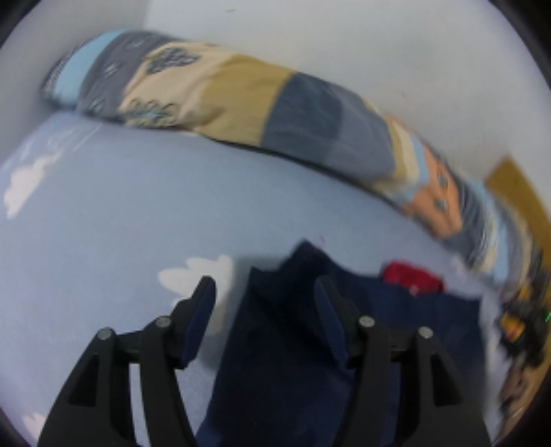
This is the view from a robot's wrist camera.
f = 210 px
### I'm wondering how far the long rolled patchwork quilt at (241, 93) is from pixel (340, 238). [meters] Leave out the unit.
0.250

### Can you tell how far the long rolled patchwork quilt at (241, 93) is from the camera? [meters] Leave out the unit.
0.274

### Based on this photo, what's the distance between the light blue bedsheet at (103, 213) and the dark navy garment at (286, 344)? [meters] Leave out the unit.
0.181

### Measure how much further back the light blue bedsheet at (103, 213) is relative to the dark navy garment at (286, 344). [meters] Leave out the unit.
0.021

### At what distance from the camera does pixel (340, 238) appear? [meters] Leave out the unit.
0.209

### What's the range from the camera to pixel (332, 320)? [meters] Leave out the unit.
0.083

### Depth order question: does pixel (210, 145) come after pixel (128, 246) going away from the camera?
Yes

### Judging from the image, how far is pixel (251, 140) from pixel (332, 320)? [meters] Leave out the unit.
0.248

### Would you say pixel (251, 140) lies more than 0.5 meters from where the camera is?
No

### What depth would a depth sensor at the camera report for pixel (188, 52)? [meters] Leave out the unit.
0.251

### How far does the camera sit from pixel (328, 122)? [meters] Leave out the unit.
0.295

